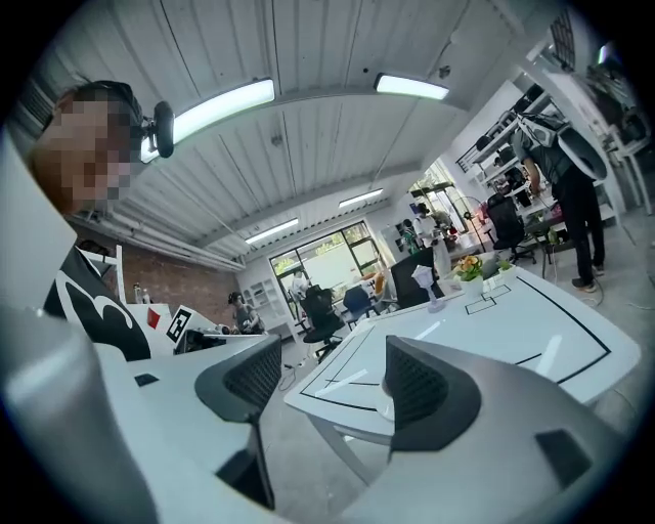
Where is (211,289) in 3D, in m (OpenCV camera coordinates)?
(-2.486, 0.578, 2.831)

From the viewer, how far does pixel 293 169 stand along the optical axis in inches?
86.52

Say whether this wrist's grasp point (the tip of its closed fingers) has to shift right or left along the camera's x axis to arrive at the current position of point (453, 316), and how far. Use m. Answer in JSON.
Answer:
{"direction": "right", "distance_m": 0.421}

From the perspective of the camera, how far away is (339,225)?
4.186 m

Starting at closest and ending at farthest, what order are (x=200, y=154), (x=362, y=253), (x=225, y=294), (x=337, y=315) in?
(x=200, y=154), (x=337, y=315), (x=225, y=294), (x=362, y=253)

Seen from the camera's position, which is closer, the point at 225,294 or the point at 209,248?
the point at 209,248

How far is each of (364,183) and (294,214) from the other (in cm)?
169.9

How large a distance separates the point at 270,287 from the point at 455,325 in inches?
159.39

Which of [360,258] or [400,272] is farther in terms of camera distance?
[360,258]

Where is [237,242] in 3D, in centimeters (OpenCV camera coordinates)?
(-206.7, -46.5, 326.3)

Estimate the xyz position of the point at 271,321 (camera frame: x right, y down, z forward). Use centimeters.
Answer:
(-146.9, 157.6, 379.5)

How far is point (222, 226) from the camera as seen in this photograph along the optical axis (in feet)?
8.750

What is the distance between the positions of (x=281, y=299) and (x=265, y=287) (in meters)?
0.549

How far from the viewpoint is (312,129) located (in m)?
1.620

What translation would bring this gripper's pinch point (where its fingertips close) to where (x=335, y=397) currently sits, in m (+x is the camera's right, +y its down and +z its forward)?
(0.027, 0.299, 0.218)

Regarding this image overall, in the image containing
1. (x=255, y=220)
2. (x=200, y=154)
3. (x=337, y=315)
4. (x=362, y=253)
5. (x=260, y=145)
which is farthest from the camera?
(x=362, y=253)

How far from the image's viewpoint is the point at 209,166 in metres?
1.422

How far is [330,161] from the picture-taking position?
7.671 feet

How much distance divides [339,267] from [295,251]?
1.246m

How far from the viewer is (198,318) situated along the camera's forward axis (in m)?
0.186

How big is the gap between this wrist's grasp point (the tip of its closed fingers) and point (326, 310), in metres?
2.406

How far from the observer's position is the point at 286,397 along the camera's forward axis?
387mm

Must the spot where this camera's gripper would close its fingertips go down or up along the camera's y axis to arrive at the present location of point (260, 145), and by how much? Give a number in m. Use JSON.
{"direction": "up", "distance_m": 1.481}

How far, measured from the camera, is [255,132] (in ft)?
4.409

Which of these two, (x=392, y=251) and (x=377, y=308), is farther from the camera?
(x=392, y=251)

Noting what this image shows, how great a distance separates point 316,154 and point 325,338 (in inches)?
107.50

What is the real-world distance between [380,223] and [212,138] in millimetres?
4131
